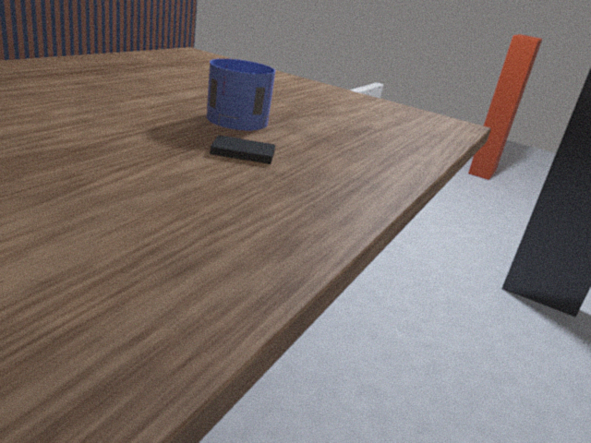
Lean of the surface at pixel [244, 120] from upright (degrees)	2
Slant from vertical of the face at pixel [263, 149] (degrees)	89
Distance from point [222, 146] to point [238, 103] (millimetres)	115
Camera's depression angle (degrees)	26
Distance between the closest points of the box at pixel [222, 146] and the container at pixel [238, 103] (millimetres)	69
